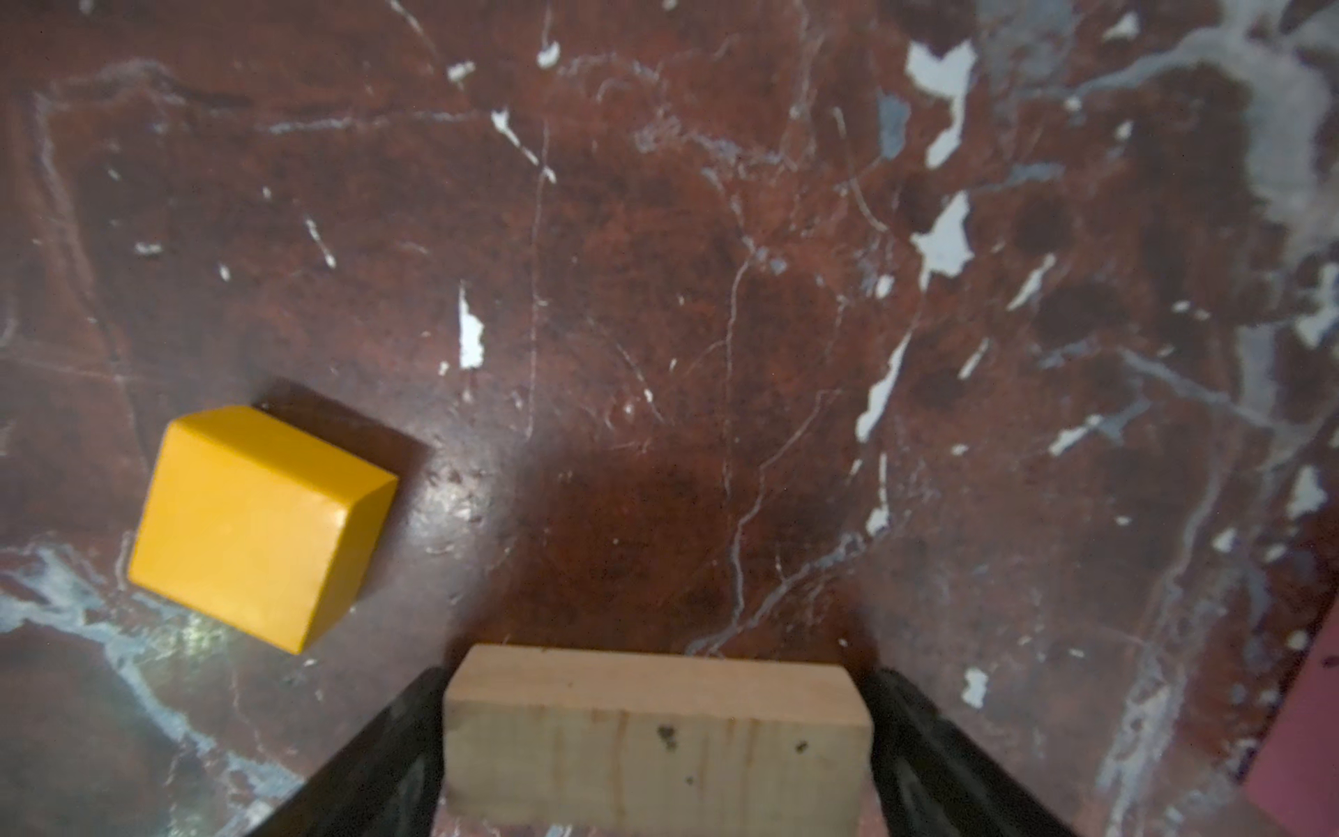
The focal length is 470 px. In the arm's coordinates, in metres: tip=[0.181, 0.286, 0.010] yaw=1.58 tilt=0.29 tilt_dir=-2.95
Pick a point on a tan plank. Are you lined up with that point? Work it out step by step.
Tan plank: pixel (655, 732)
Going straight down, the gripper lands at: (647, 691)
Error right in the picture ≈ 0.002 m
Error up in the picture ≈ 0.002 m
Picture right, in the arm's axes = (cos(yaw), sin(yaw)) = (cos(1.58), sin(1.58)) = (-0.009, 1.000)
Picture up, in the arm's axes = (-sin(yaw), cos(yaw)) = (-1.000, -0.009)
Move = error right * picture right + error up * picture up = 0.002 * (-0.009, 1.000) + 0.002 * (-1.000, -0.009) = (-0.002, 0.002) m
Target = tip + move = (0.181, 0.286) + (-0.002, 0.002) = (0.179, 0.288) m
Distance to move = sqrt((-0.002)^2 + 0.002^2) = 0.003 m
Lined up (within 0.02 m)? 0.003 < 0.02, so yes
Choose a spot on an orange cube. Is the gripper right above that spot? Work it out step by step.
Orange cube: pixel (257, 526)
Going straight down, the gripper lands at: (647, 691)
Error right in the picture ≈ -0.062 m
Error up in the picture ≈ 0.038 m
Picture right, in the arm's axes = (cos(yaw), sin(yaw)) = (cos(1.58), sin(1.58)) = (-0.009, 1.000)
Picture up, in the arm's axes = (-sin(yaw), cos(yaw)) = (-1.000, -0.009)
Move = error right * picture right + error up * picture up = -0.062 * (-0.009, 1.000) + 0.038 * (-1.000, -0.009) = (-0.037, -0.062) m
Target = tip + move = (0.181, 0.286) + (-0.037, -0.062) = (0.144, 0.224) m
Distance to move = sqrt((-0.037)^2 + (-0.062)^2) = 0.072 m
Lined up (within 0.02 m)? 0.072 >= 0.02, so no
